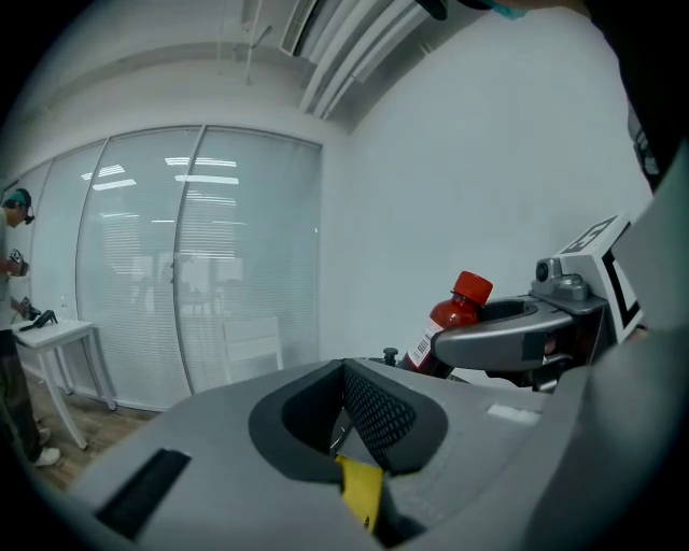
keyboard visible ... no
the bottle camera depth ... 11 centimetres
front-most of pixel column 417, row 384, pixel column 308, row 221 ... pixel column 417, row 384
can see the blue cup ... no
